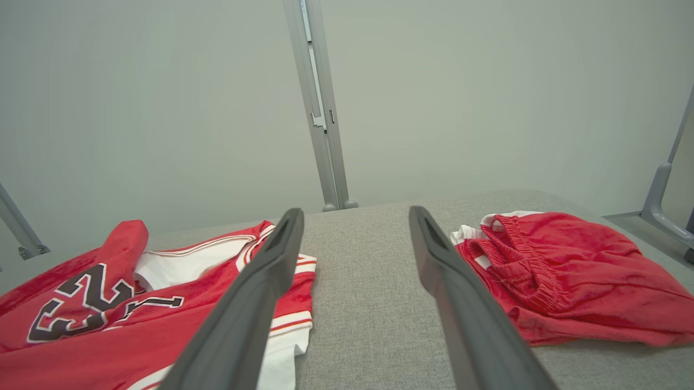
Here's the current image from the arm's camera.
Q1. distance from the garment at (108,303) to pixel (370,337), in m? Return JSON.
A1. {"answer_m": 0.275}

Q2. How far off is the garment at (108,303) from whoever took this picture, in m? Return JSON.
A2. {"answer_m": 0.270}

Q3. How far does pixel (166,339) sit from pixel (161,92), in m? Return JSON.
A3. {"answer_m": 0.647}

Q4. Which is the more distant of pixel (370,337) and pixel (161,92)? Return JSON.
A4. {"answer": "pixel (161,92)"}

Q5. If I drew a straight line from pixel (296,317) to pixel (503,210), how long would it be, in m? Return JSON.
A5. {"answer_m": 0.343}

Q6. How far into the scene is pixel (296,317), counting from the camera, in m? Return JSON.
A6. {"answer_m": 0.252}

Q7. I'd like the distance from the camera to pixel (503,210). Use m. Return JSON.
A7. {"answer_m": 0.407}

